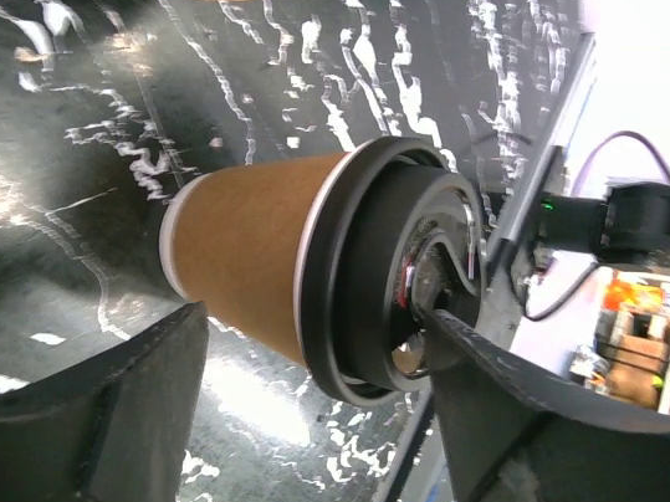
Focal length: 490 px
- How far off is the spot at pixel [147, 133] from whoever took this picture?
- 18.6 cm, roughly.
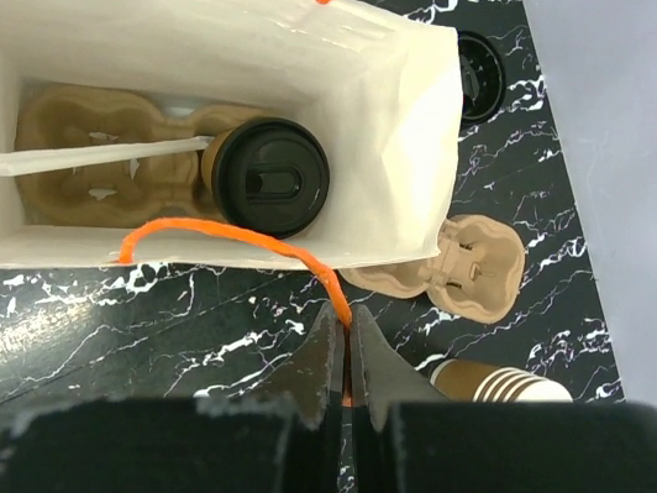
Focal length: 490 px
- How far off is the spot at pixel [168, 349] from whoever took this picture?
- 44.5 cm, roughly.
